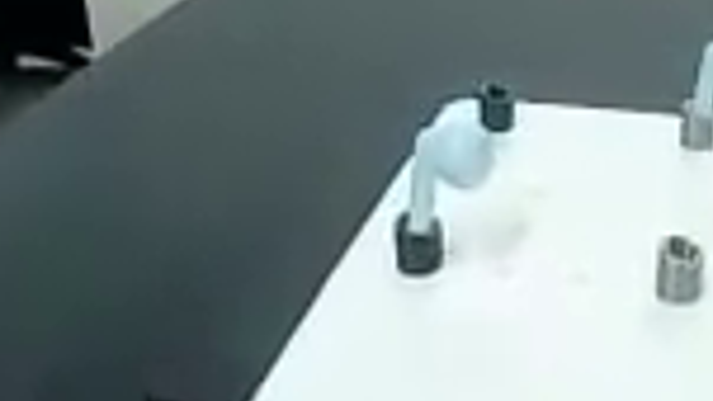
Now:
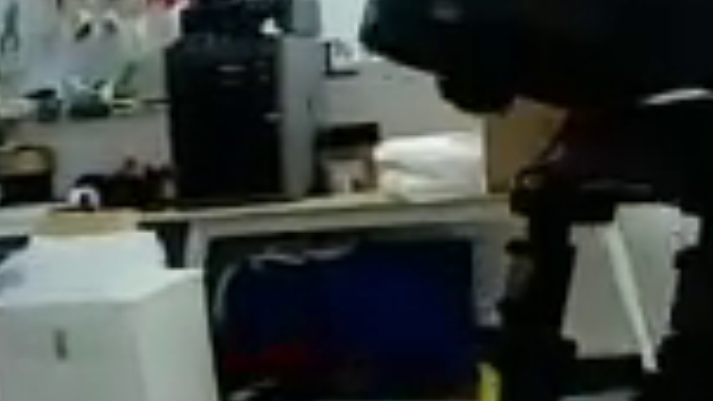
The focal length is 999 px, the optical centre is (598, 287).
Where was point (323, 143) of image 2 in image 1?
out of view
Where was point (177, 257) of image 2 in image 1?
out of view
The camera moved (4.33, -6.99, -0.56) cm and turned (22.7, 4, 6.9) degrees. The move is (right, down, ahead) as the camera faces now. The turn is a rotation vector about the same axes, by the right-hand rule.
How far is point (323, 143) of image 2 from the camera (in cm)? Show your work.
Match in image 1: out of view, so can't triangulate
Estimated depth ≈ 282.0 cm
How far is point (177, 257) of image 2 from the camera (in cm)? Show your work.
Match in image 1: out of view, so can't triangulate
Estimated depth ≈ 262.5 cm
